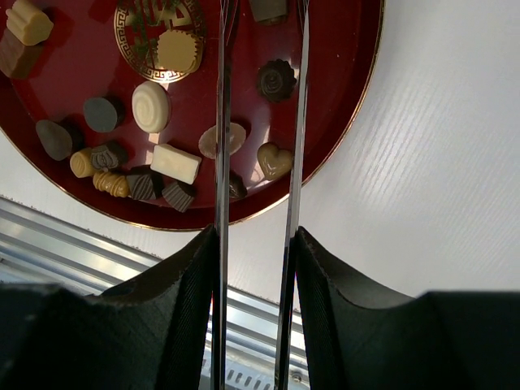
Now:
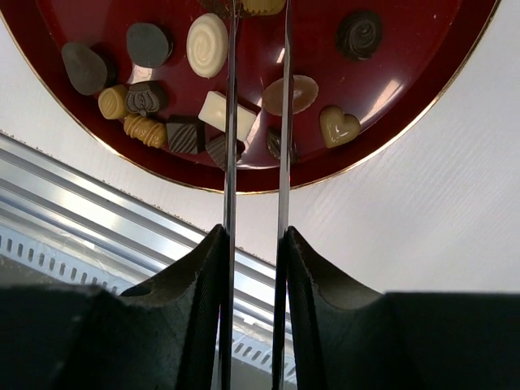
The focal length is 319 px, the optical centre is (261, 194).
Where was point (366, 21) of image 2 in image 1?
[272, 71]
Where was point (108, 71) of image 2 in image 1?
[72, 139]
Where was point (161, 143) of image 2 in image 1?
[125, 193]
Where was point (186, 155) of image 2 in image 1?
[149, 200]
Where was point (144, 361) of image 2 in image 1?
on the gripper
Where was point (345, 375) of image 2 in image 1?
on the gripper
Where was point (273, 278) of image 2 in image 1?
[247, 304]
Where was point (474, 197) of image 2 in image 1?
[417, 211]
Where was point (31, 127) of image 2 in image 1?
[24, 190]
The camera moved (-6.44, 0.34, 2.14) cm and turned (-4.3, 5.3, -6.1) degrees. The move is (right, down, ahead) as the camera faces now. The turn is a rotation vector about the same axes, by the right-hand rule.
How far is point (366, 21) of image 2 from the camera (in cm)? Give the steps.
Same point in image 1: (272, 71)
Lens distortion: small
With the camera's turn undone = (272, 71) rotated by (4.3, -5.3, 6.1) degrees = (257, 43)
Parallax in x = 257 - 366 = -109 px
Pixels from centre = 257 - 261 = -4 px
Depth = (focal length × move right - pixels from centre × move ahead) / parallax = (319 × (-6.44) - (-4) × 2.14) / (-109) = (-2054.36 - (-8.56)) / (-109) = -2045.8 / (-109) = 18.8 cm
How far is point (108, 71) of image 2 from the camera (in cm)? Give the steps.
Same point in image 1: (72, 139)
Lens distortion: small
With the camera's turn undone = (72, 139) rotated by (4.3, -5.3, 6.1) degrees = (35, 87)
Parallax in x = 35 - 108 = -73 px
Pixels from centre = 35 - 261 = -226 px
Depth = (focal length × move right - pixels from centre × move ahead) / parallax = (319 × (-6.44) - (-226) × 2.14) / (-73) = (-2054.36 - (-483.64)) / (-73) = -1570.72 / (-73) = 21.5 cm
